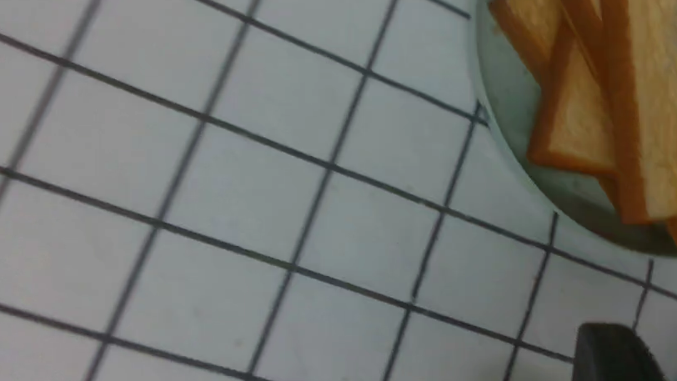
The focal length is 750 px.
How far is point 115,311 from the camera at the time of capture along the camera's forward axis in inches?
9.94

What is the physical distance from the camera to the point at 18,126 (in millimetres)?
252

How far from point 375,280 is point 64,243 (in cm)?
10.6

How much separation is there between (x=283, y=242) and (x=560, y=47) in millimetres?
126

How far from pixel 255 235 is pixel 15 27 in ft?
0.338

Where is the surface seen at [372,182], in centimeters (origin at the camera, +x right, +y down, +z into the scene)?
(1.3, -0.3, 28.3)

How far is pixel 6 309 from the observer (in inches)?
9.62

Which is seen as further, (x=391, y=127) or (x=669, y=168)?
(x=391, y=127)

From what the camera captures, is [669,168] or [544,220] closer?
[669,168]

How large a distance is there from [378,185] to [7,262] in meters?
0.126

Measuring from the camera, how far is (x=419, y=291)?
0.929 feet

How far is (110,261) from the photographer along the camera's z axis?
25.4 cm

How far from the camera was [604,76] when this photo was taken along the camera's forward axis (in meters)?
0.269

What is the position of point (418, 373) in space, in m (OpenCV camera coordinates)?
(0.030, 0.068, 0.279)

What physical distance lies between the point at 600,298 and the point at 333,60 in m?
0.146

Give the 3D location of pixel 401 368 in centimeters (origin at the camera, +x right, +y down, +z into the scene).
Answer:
(2.3, 6.6, 27.7)

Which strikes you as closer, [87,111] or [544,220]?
[87,111]

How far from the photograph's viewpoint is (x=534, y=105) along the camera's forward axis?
29.9 centimetres

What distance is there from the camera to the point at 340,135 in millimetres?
282

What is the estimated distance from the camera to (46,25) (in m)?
0.259

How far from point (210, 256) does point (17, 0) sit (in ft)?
0.344
